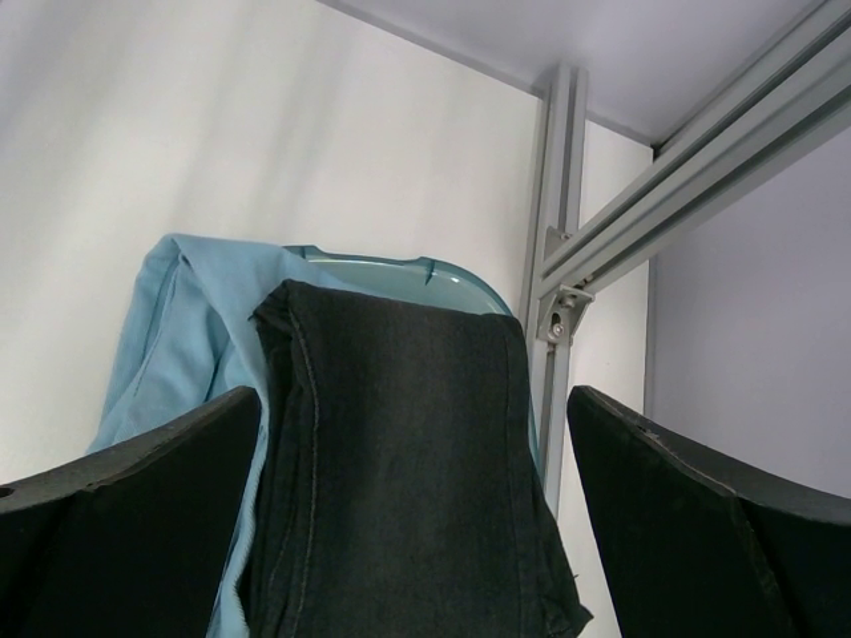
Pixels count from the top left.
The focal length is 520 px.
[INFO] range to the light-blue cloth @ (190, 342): 0.308 m
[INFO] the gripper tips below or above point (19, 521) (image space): Above
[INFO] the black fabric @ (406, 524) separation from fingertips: 0.193 m
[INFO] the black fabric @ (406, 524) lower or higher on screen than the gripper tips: Lower
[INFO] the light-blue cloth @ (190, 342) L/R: Left
